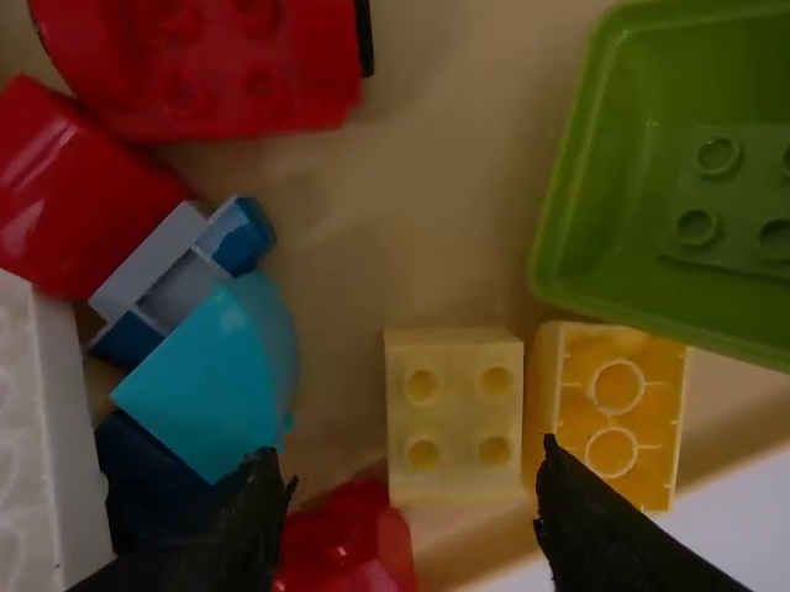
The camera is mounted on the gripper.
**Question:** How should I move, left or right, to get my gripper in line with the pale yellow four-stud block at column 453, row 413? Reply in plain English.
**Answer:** Right!

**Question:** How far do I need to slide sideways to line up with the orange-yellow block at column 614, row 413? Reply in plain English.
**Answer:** About 4.9 cm to the right, I think.

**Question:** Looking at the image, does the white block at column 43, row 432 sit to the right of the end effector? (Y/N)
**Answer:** N.

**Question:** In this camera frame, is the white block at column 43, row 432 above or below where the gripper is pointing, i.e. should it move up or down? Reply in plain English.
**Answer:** Shift up, then it points at the white block at column 43, row 432.

